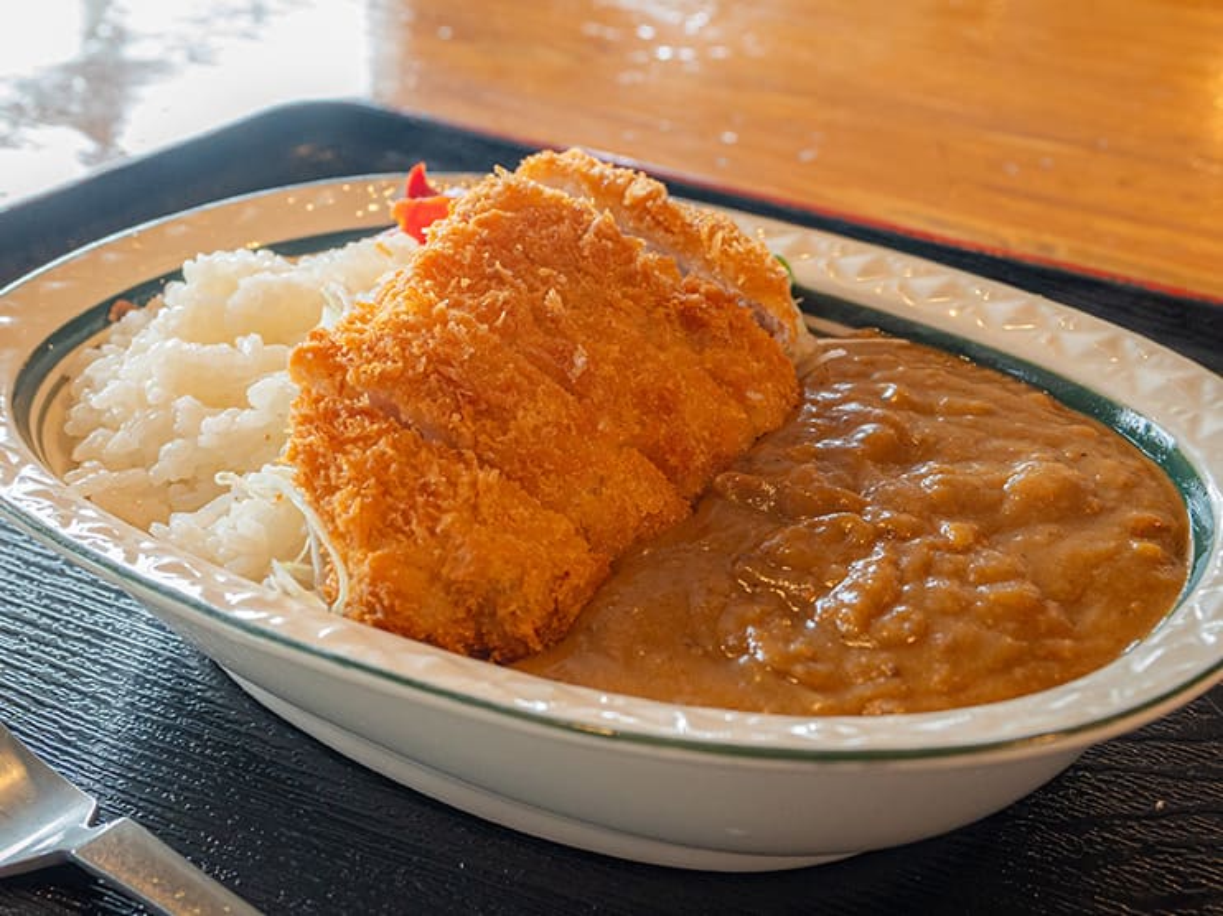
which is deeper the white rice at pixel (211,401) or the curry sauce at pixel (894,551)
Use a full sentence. Comparing the curry sauce at pixel (894,551) and the white rice at pixel (211,401), the more distant object is the white rice.
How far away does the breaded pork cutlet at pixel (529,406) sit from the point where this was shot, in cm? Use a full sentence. In this image, the depth of the breaded pork cutlet at pixel (529,406) is roughly 41.7cm.
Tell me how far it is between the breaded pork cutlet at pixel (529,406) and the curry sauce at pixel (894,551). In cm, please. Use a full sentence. As the crow flies, the breaded pork cutlet at pixel (529,406) to the curry sauce at pixel (894,551) is 8.5cm.
